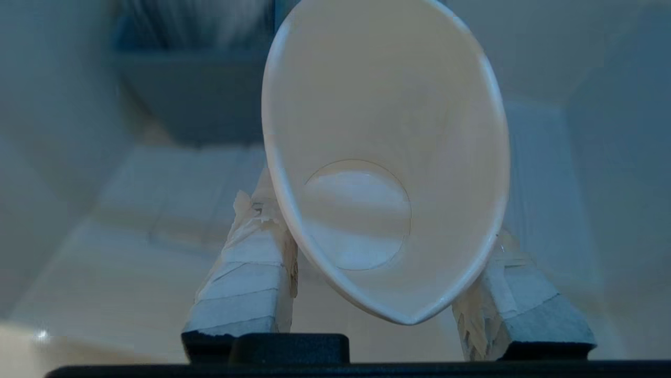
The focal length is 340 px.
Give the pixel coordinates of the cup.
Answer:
[388, 130]

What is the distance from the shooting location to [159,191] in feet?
0.702

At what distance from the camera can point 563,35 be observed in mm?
216

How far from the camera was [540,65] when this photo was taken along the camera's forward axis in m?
0.233

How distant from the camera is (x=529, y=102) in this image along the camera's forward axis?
25.2 cm

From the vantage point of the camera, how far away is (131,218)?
20.5cm

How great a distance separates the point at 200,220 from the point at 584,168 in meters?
0.239

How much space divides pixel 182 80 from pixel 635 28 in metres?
0.250

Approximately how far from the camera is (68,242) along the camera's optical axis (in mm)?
197

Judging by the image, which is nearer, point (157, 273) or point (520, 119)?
point (157, 273)

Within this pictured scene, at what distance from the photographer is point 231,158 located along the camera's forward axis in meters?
0.226

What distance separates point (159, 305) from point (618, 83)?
28.5 cm

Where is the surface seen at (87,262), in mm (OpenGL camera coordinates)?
(-142, -42, -191)

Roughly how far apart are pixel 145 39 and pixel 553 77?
0.263 m

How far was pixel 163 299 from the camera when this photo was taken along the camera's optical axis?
0.181 m

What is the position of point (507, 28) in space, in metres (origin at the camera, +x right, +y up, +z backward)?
(0.111, 0.105, -0.222)

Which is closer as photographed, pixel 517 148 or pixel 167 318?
pixel 167 318
